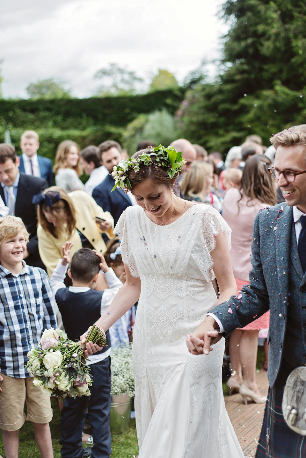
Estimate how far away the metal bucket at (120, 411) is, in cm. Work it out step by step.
Opposite edges: (121, 394), (119, 434)
Real span ~ 37.1 cm
Span in the image = sqrt((121 - 119)**2 + (434 - 394)**2) = 40 px
Focal length ~ 450 px
Depth = focal length * real span / span in the image = 450 * 37.1 / 40 = 417.4 cm
